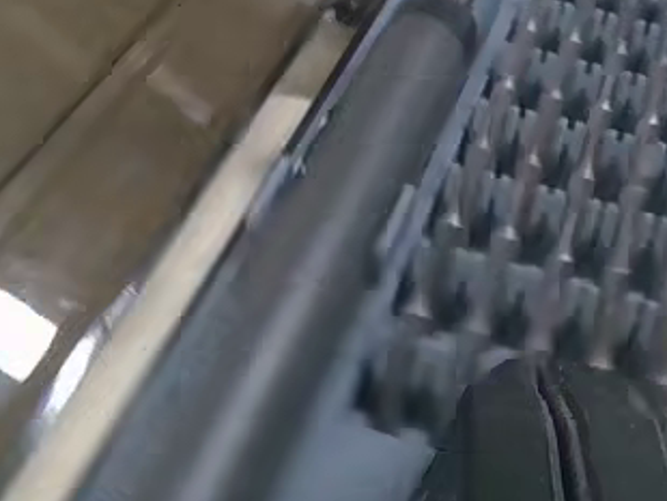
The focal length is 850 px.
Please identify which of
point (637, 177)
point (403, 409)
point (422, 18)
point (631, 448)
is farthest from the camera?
point (422, 18)

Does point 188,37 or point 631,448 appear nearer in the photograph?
point 631,448

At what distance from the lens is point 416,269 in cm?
12.0

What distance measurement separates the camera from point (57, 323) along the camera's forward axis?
12.2cm

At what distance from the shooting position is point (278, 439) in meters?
0.10

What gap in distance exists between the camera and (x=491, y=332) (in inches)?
4.45

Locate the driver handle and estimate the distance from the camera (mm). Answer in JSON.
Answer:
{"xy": [304, 295], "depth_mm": 116}

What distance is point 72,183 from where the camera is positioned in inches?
5.30

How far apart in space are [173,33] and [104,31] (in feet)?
0.04

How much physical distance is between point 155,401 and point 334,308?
0.03 m

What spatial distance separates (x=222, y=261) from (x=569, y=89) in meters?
0.07

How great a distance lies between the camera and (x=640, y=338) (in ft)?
0.37

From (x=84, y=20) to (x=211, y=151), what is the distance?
0.095 feet

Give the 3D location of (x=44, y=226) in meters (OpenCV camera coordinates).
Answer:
(-0.041, -0.003, 0.129)

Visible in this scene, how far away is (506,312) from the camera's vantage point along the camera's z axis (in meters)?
0.12

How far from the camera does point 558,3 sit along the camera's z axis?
0.17m

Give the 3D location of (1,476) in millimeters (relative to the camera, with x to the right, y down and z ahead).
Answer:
(-41, 29, 110)
